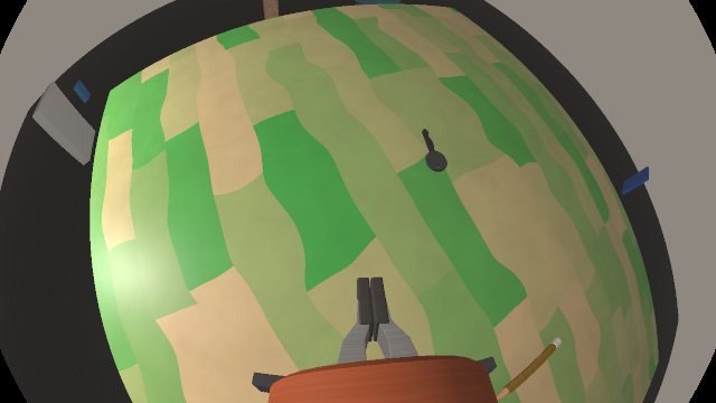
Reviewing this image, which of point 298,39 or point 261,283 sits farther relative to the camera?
point 298,39

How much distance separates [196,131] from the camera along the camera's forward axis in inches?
8.46

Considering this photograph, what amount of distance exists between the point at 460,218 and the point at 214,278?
22.4 centimetres

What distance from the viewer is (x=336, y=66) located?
0.28 meters

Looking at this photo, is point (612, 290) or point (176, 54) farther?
point (176, 54)

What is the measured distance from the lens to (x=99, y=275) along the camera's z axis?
0.14 metres

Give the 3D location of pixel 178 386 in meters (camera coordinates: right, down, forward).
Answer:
(-0.153, 0.157, 0.120)

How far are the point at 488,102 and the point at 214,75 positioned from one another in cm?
38.3

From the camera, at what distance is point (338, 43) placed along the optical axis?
0.30 metres

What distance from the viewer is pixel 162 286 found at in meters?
0.15

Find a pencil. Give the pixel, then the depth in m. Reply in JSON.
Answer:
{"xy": [529, 369], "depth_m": 0.151}

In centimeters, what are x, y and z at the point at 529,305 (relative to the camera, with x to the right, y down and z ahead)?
(17.5, 10.6, 18.7)

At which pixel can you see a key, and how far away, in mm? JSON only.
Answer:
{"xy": [433, 156], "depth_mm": 233}

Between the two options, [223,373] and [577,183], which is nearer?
[223,373]

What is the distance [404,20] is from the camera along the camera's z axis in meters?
0.36

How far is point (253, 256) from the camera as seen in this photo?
0.18 meters

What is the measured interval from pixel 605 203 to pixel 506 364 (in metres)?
0.35

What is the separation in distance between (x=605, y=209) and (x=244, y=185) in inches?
21.17

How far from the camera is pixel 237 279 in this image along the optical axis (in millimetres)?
168
